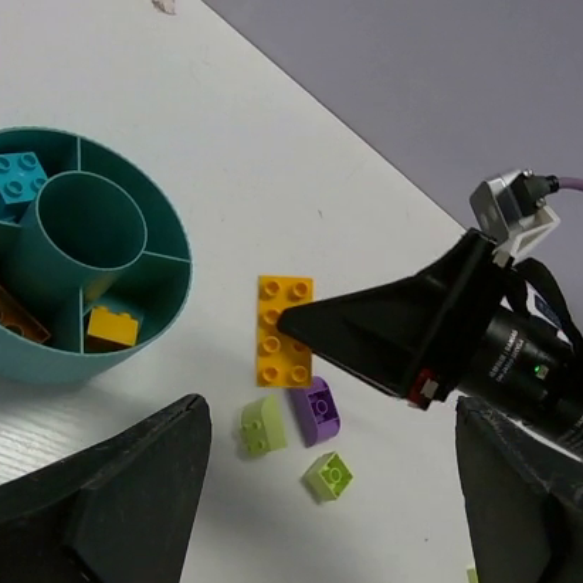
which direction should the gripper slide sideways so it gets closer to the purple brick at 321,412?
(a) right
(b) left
b
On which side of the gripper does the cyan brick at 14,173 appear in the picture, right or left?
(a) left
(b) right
a
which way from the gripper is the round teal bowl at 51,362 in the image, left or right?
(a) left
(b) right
a
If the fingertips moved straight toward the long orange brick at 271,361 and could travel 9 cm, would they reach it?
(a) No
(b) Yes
a
